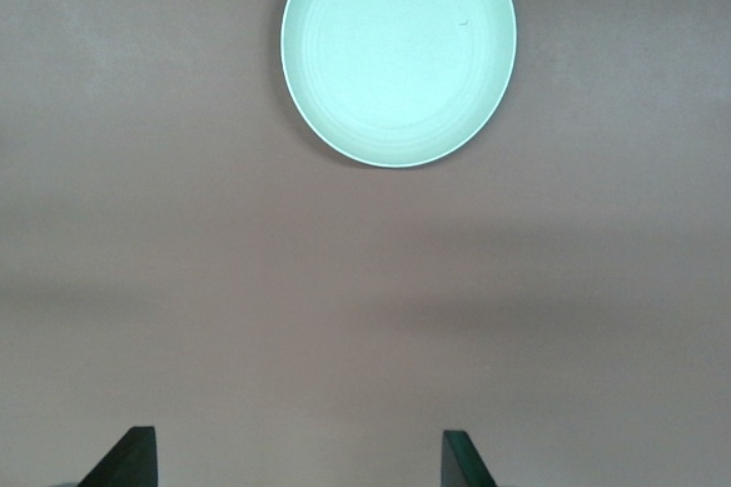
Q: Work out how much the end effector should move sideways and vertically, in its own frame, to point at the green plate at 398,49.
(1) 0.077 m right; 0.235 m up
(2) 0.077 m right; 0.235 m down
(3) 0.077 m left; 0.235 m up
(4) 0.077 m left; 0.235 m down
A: 1
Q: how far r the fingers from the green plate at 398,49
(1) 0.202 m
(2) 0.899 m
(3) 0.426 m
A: 3
